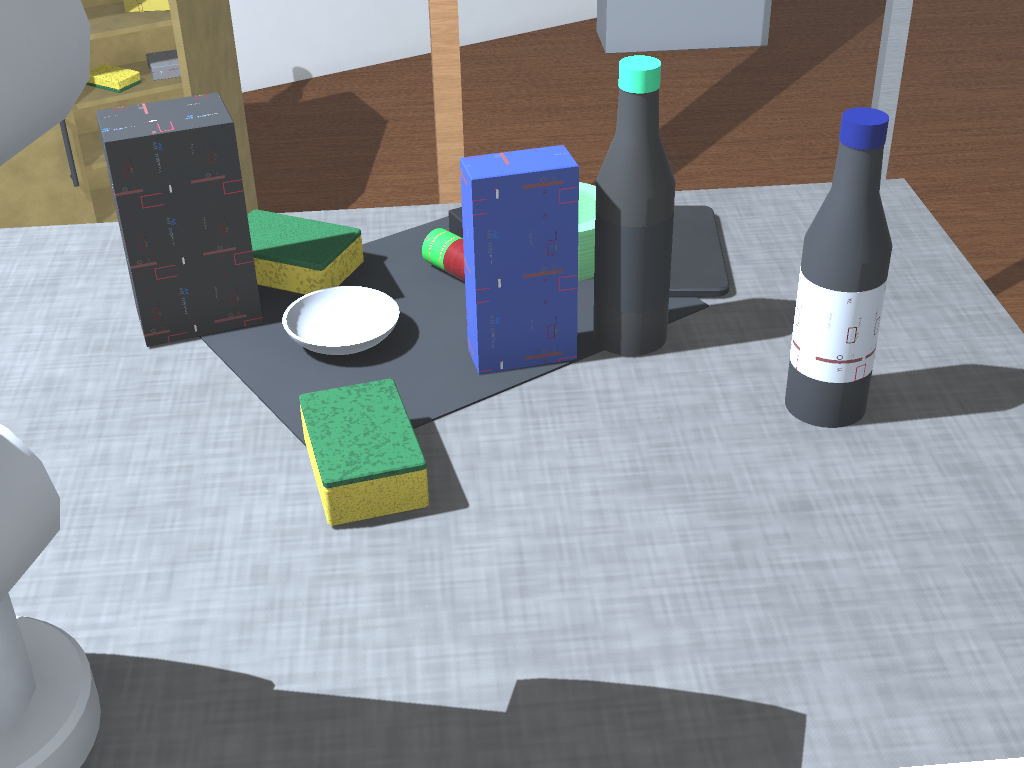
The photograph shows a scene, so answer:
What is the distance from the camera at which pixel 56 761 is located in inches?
27.47

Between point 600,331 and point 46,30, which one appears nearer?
point 46,30

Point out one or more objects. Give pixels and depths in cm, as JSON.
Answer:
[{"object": "box", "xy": [521, 257], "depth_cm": 98.4}, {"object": "bottle", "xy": [634, 220], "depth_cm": 98.4}]

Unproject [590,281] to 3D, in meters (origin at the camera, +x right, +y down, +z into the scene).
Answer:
(0.068, -0.089, 1.151)

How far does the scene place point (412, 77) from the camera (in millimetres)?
3868

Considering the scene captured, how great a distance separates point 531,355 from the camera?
1.03 metres

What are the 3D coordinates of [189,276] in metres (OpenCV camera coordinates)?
(-0.258, -0.086, 1.055)

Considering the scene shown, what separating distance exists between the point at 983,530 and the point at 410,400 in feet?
1.38

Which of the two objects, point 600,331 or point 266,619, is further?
point 600,331

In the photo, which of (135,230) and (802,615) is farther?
(135,230)

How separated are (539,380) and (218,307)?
273mm

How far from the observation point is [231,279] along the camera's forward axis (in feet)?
3.51

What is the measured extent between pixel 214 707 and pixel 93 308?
0.49 meters

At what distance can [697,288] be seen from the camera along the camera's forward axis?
3.681 feet

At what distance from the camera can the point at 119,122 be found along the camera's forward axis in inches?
39.48

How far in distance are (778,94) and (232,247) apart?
2913 millimetres

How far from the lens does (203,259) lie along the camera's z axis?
3.451ft

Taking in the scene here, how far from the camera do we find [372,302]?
1101mm
